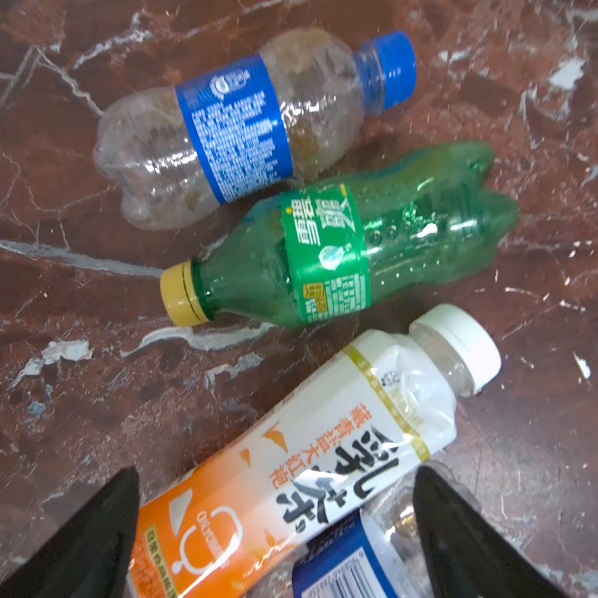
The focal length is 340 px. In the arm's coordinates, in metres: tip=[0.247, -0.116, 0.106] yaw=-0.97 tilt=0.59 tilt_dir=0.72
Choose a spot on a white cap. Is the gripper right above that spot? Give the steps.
White cap: at (447, 320)
Spot straight below the gripper: (281, 436)
Error right in the image ≈ 0.077 m
Error up in the image ≈ 0.049 m
Image right, in the arm's axes = (cos(yaw), sin(yaw)) = (cos(-0.97), sin(-0.97)) = (0.565, -0.825)
Image up, in the arm's axes = (-sin(yaw), cos(yaw)) = (0.825, 0.565)
Move = error right * image right + error up * image up = 0.077 * (0.565, -0.825) + 0.049 * (0.825, 0.565) = (0.084, -0.036) m
New position = tip + move = (0.247, -0.116) + (0.084, -0.036) = (0.331, -0.152) m
Distance to move = sqrt(0.084^2 + (-0.036)^2) = 0.091 m
Lined up (within 0.02 m)? 0.091 >= 0.02, so no
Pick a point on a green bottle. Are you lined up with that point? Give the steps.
Green bottle: at (331, 245)
Spot straight below the gripper: (281, 436)
Error right in the image ≈ 0.022 m
Error up in the image ≈ 0.076 m
Image right, in the arm's axes = (cos(yaw), sin(yaw)) = (cos(-0.97), sin(-0.97)) = (0.565, -0.825)
Image up, in the arm's axes = (-sin(yaw), cos(yaw)) = (0.825, 0.565)
Move = error right * image right + error up * image up = 0.022 * (0.565, -0.825) + 0.076 * (0.825, 0.565) = (0.075, 0.025) m
New position = tip + move = (0.247, -0.116) + (0.075, 0.025) = (0.322, -0.091) m
Distance to move = sqrt(0.075^2 + 0.025^2) = 0.079 m
Lined up (within 0.02 m)? 0.079 >= 0.02, so no
